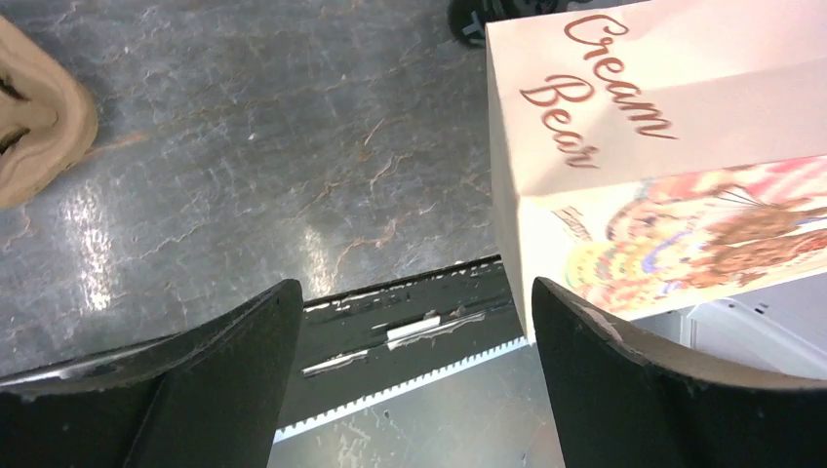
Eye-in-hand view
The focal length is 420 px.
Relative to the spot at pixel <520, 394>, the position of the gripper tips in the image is higher.
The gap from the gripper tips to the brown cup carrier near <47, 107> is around 28.5cm.
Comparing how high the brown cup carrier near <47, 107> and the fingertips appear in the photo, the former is higher.
